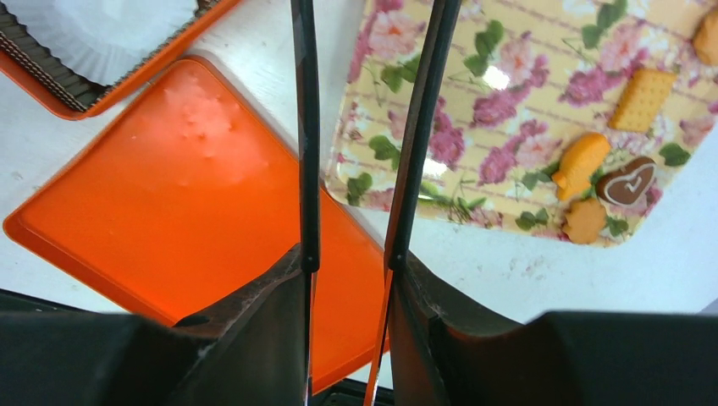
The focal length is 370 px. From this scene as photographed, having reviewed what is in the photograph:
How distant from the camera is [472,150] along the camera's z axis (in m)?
0.291

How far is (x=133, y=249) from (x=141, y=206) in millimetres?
44

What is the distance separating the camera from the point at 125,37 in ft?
0.725

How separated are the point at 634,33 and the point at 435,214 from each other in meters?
0.193

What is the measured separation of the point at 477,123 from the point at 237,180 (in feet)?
0.618

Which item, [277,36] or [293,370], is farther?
[277,36]

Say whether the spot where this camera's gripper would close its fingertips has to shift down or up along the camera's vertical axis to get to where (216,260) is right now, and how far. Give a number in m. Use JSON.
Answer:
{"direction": "down", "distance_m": 0.032}

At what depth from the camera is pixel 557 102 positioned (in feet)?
0.914

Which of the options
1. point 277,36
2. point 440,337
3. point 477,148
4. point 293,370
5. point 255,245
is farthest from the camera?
point 255,245

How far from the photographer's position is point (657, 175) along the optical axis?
321 mm

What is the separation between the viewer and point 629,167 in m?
0.314

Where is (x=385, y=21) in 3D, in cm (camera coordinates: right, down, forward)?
(1.9, -11.7, 23.8)

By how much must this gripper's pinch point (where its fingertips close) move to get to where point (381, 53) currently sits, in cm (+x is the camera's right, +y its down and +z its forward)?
(2.0, -11.8, 9.8)

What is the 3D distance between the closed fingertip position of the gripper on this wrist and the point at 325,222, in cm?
16.3

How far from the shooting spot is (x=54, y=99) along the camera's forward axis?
19.3 cm

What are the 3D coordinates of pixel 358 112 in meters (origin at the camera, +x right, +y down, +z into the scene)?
(0.001, -0.065, 0.266)

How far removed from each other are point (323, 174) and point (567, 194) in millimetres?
209

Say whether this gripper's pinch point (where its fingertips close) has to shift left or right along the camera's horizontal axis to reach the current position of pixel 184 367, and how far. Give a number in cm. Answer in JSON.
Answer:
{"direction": "left", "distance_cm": 1.8}

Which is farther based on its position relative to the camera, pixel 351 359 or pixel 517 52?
pixel 351 359

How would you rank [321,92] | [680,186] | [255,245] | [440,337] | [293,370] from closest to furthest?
[440,337]
[293,370]
[321,92]
[255,245]
[680,186]

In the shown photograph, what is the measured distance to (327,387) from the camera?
0.428 metres

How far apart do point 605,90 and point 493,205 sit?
0.400ft

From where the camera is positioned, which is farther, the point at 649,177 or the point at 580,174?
the point at 649,177

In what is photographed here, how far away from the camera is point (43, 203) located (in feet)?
0.893

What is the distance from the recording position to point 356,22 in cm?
23.9

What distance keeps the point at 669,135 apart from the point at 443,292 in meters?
0.337

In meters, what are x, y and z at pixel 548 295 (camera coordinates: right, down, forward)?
(0.207, 0.101, 0.394)
